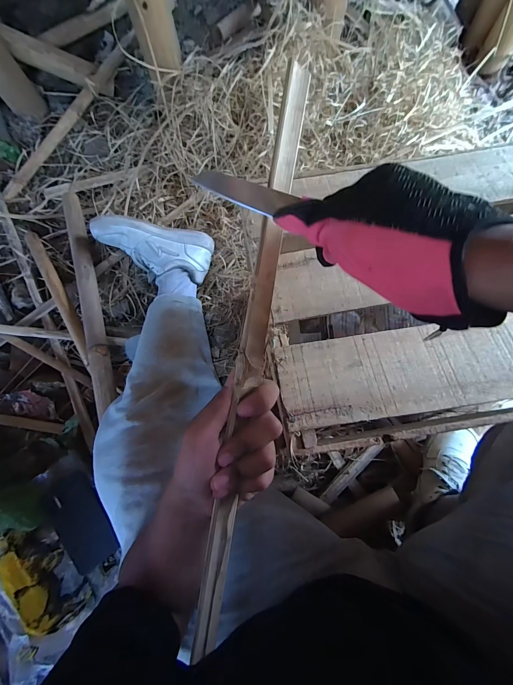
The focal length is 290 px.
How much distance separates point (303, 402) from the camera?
0.298 m

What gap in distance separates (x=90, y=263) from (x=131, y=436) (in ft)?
1.554

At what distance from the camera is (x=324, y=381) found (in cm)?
30.5

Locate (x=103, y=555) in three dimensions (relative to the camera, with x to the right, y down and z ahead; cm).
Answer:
(-27.1, 37.8, 50.0)

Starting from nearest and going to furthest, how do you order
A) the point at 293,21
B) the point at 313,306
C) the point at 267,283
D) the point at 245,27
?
1. the point at 267,283
2. the point at 313,306
3. the point at 293,21
4. the point at 245,27

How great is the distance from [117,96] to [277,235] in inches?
42.23

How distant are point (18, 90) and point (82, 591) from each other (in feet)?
4.187

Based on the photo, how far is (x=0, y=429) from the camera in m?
0.651

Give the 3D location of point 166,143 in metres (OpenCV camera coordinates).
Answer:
(-0.231, -0.508, 0.736)

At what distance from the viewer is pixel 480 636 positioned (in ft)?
0.850

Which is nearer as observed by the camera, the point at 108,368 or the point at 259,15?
the point at 108,368

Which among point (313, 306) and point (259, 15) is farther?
point (259, 15)

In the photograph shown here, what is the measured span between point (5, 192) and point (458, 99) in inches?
50.07

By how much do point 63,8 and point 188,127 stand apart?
33.48 inches

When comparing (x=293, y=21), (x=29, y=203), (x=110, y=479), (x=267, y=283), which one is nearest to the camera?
(x=267, y=283)

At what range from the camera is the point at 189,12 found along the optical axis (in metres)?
0.991

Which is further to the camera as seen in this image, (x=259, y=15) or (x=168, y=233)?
(x=259, y=15)

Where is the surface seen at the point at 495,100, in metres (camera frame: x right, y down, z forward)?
(0.720, -0.725, 0.881)

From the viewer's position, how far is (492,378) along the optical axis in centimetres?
29.9

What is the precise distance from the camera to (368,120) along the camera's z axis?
2.383ft

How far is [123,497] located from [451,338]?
0.491 m

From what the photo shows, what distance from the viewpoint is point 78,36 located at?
0.910 meters

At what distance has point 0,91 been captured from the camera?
823 mm
